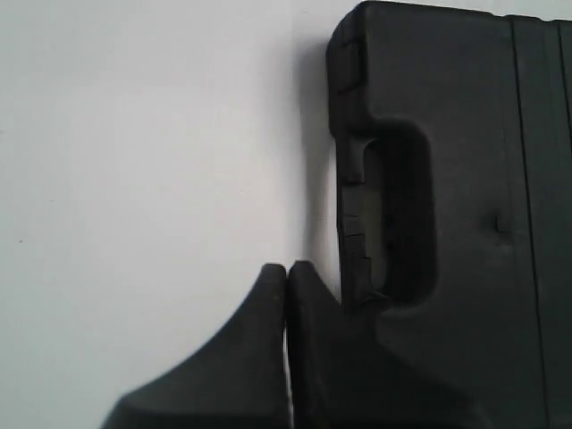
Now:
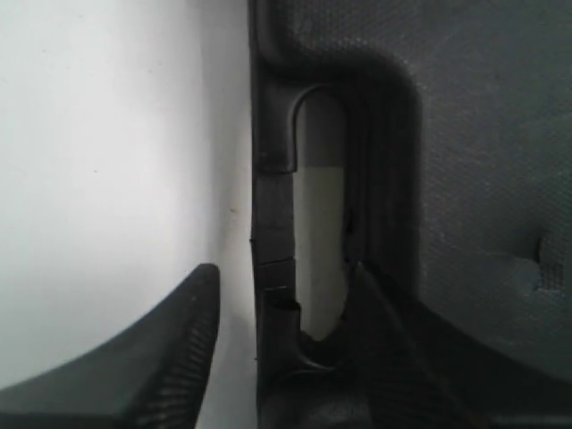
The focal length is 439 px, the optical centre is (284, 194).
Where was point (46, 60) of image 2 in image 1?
[217, 128]
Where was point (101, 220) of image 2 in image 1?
[240, 220]
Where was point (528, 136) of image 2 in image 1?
[485, 163]
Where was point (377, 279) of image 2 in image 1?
on the gripper
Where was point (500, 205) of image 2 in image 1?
[475, 198]
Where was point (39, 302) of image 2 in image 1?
[201, 271]
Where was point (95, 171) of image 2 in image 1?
[239, 191]
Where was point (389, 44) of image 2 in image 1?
[414, 117]
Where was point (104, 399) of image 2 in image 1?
on the gripper
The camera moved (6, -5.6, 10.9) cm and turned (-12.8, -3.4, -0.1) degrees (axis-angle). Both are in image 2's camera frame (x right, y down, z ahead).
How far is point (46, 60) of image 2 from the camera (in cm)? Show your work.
Same point in image 1: (217, 128)
Lens distortion: small
With the camera's turn undone = (217, 128) rotated by (12.8, 3.4, 0.1) degrees = (240, 23)
Disparity in x = 240 - 46 = 194 px
Pixels from centre = 240 - 284 = -44 px
Depth = (focal length · move right - pixels from centre · move ahead) / disparity = (439 · 6 - (-44) · 10.9) / 194 = (2634 - (-479.6)) / 194 = 3113.6 / 194 = 16.0 cm
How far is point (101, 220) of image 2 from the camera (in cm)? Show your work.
Same point in image 1: (240, 220)
Lens distortion: small
With the camera's turn undone = (240, 220) rotated by (12.8, 3.4, 0.1) degrees = (266, 121)
Disparity in x = 266 - 101 = 165 px
Pixels from centre = 266 - 284 = -18 px
Depth = (focal length · move right - pixels from centre · move ahead) / disparity = (439 · 6 - (-18) · 10.9) / 165 = (2634 - (-196.2)) / 165 = 2830.2 / 165 = 17.2 cm
